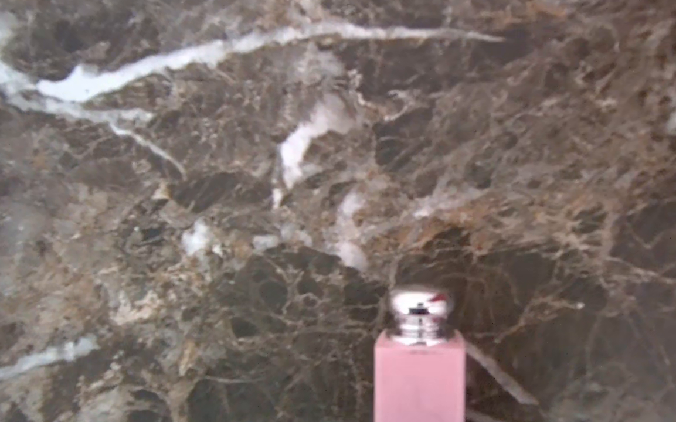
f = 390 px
**What's the depth to point column 331, row 225 in metres?**
0.110

**Say how far point column 108, row 202 is from point column 101, row 350. (in metres)**
0.039

**Depth of point column 309, row 395 from the viewer in metres?**
0.108

**From this vantage point, how far off is point column 108, row 202 in metres?**
0.129

**i need the depth for point column 49, row 380
(in metres)**
0.130

